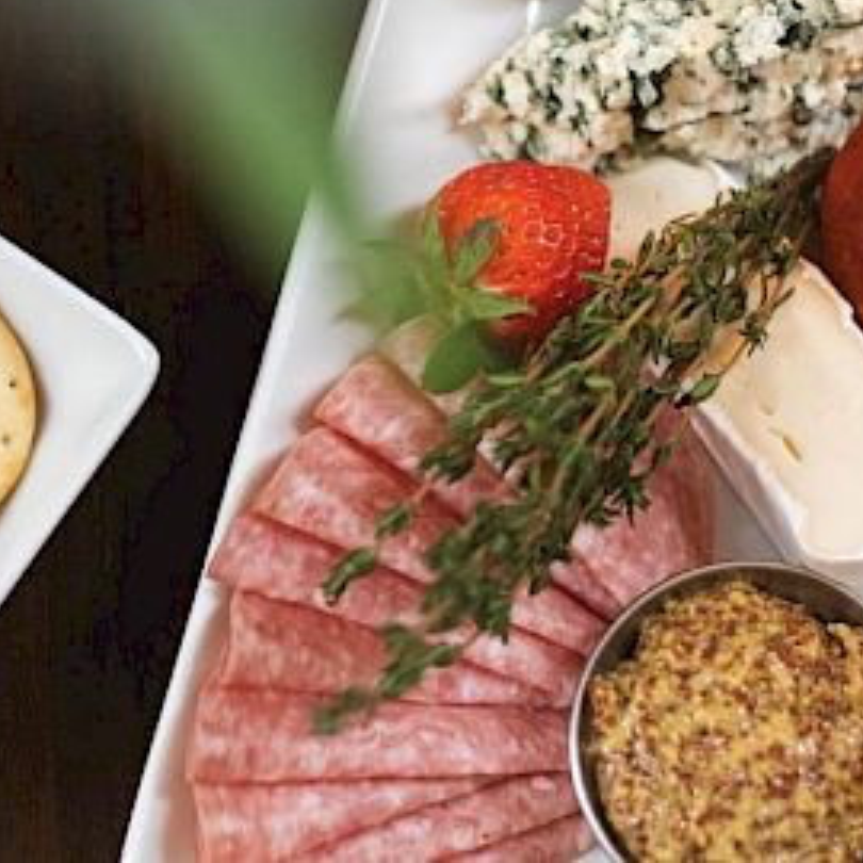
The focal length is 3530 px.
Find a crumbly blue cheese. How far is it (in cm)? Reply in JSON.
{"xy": [717, 36], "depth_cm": 66.2}
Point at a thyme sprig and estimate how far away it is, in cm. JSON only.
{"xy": [586, 417], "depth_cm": 62.2}
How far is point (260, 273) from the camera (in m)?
0.702
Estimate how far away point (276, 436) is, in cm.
66.5
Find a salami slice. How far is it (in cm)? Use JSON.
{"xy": [369, 739], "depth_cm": 66.0}
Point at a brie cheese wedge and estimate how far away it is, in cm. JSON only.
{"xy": [845, 445], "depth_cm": 65.9}
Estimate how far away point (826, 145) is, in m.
0.683
